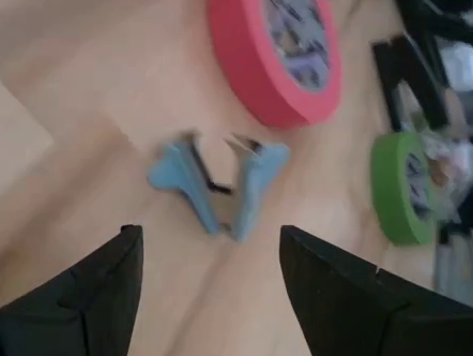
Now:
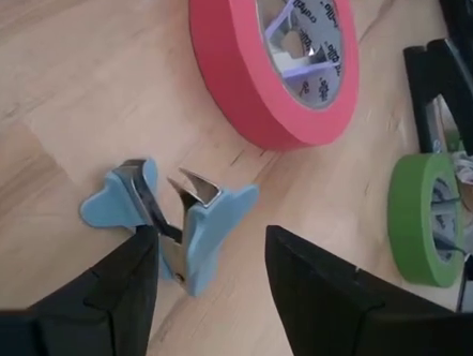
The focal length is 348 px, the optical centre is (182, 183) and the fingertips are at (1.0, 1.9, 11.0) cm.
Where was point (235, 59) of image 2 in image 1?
[252, 54]
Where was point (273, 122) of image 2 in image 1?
[282, 103]
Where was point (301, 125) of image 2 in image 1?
[304, 105]
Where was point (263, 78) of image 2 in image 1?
[273, 68]
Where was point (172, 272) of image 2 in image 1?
[218, 223]
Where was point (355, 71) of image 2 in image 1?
[338, 62]
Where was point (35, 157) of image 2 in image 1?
[113, 134]
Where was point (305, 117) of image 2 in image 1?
[306, 98]
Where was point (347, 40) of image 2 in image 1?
[330, 37]
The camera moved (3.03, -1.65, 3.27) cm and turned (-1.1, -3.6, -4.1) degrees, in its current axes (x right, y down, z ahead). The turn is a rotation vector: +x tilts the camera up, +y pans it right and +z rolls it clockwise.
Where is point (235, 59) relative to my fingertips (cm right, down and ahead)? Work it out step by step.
Match in image 1: (252, 54)
Lens distortion: small
With the camera's turn undone = (252, 54) rotated by (1.1, 3.6, 4.1) degrees = (285, 51)
Disparity in x = 285 − 235 = 50 px
Pixels from centre = 285 − 182 = 103 px
Depth = (focal length × move right − pixels from centre × move ahead) / disparity = (348 × 3.03 − 103 × 3.27) / 50 = (1054.44 − 336.81) / 50 = 717.63 / 50 = 14.4 cm
Right of the camera = (x − centre x) × depth / focal length = (235 − 182) × 14.4 / 348 = 2.2 cm
Down from the camera = (y − centre y) × depth / focal length = (59 − 183) × 14.4 / 348 = -5.1 cm
Offset = (right, down, depth) − fingertips = (2.2, -5.1, 14.4) − (1.0, 1.9, 11.0) = (1.2, -7.0, 3.4) cm
Between the fingers? no
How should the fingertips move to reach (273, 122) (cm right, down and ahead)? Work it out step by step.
Match in image 1: (282, 103)
Lens distortion: small
With the camera's turn undone = (282, 103) rotated by (1.1, 3.6, 4.1) degrees = (313, 103)
Disparity in x = 313 − 273 = 40 px
Pixels from centre = 313 − 182 = 131 px
Depth = (focal length × move right − pixels from centre × move ahead) / disparity = (348 × 3.03 − 131 × 3.27) / 40 = (1054.44 − 428.37) / 40 = 626.07 / 40 = 15.7 cm
Right of the camera = (x − centre x) × depth / focal length = (273 − 182) × 15.7 / 348 = 4.1 cm
Down from the camera = (y − centre y) × depth / focal length = (122 − 183) × 15.7 / 348 = -2.8 cm
Offset = (right, down, depth) − fingertips = (4.1, -2.8, 15.7) − (1.0, 1.9, 11.0) = (3.1, -4.7, 4.7) cm
Between the fingers? no
